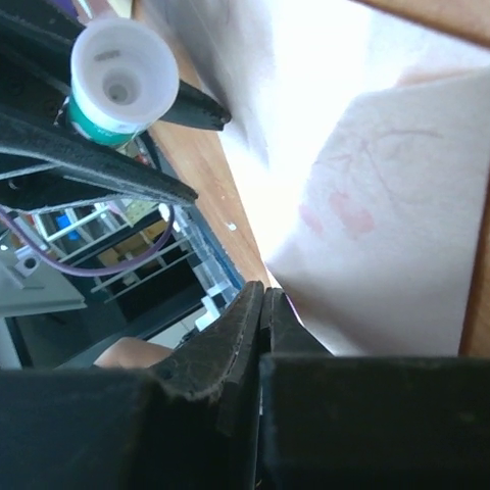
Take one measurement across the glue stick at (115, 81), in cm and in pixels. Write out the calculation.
True size ≈ 1.9 cm
Opposite edges: (71, 79), (178, 86)
Size in pixels = sqrt((178 - 71)^2 + (86 - 79)^2) = 107 px
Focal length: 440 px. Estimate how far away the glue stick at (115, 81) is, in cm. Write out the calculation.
Distance = focal length * true size / size in pixels = 440 * 1.9 / 107 = 7.8 cm
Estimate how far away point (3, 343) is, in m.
3.257
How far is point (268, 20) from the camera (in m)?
0.078
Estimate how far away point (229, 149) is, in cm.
15.9
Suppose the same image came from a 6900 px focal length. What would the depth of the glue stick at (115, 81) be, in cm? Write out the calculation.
Distance = focal length * true size / size in pixels = 6900 * 1.9 / 107 = 122.5 cm
